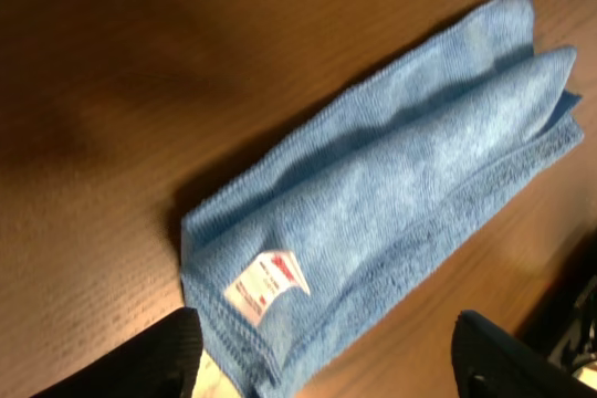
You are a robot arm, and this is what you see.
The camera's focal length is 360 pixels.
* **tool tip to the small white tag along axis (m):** 0.054
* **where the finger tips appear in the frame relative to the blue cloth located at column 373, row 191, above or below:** below
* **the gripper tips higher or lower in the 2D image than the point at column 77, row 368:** higher
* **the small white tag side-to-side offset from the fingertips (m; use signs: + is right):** -0.021
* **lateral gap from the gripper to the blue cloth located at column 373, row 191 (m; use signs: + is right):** 0.027
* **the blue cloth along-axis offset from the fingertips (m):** 0.101
